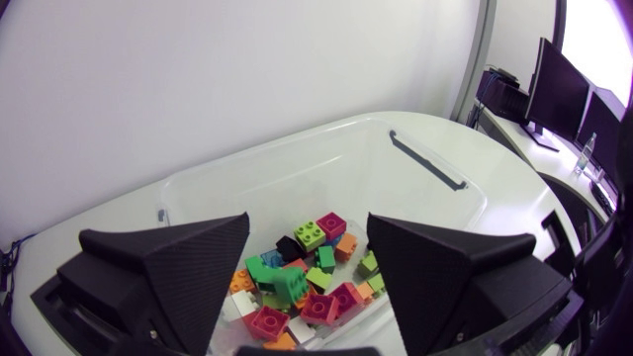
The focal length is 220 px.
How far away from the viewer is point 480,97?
994 mm

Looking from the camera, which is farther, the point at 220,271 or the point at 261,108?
the point at 261,108

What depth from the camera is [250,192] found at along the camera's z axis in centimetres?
23.1

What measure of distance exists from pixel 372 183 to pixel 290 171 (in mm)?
138

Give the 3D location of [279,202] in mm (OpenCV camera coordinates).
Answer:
(-33, 48, 260)

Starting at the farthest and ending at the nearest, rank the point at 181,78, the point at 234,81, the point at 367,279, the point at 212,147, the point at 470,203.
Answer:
the point at 212,147, the point at 234,81, the point at 181,78, the point at 367,279, the point at 470,203

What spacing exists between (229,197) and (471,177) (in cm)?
57.6

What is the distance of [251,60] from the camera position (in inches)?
16.56

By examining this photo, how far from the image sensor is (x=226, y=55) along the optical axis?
1.249 ft

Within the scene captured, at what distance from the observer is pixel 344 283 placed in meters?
0.230

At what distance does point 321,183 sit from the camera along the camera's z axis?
0.286 m

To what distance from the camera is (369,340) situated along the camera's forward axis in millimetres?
211

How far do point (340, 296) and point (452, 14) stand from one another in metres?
1.213

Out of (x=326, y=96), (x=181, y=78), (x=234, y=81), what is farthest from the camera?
(x=326, y=96)

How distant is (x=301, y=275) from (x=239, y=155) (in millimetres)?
150

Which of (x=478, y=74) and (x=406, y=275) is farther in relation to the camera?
(x=478, y=74)

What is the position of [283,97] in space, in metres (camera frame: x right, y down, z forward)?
(-0.057, -0.153, 0.520)

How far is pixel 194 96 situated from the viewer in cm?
38.7

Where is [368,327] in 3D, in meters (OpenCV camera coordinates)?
(0.080, 0.218, 0.226)

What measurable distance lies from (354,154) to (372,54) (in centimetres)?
46.4

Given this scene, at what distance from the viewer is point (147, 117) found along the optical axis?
346 mm

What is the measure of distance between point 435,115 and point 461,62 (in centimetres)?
40.2

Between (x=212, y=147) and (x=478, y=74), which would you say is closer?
(x=212, y=147)
